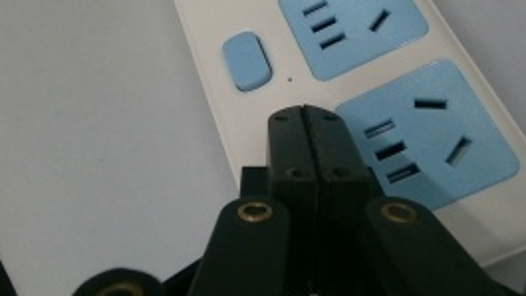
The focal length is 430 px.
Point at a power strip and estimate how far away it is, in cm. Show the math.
Pixel: (318, 30)
Opposite edges: (226, 149), (433, 8)
Apparent size = sqrt((433 - 226)**2 + (149 - 8)**2) = 250 px
True size ~ 6.9 cm
Distance = focal length * true size / apparent size = 430 * 6.9 / 250 = 11.9 cm
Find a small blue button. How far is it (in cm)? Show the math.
Pixel: (251, 70)
Opposite edges: (229, 69), (265, 54)
Apparent size = sqrt((265 - 229)**2 + (69 - 54)**2) = 39 px
True size ~ 1.2 cm
Distance = focal length * true size / apparent size = 430 * 1.2 / 39 = 13.2 cm
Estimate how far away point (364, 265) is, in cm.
6.7
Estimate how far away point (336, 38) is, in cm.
12.4
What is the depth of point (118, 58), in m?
0.181
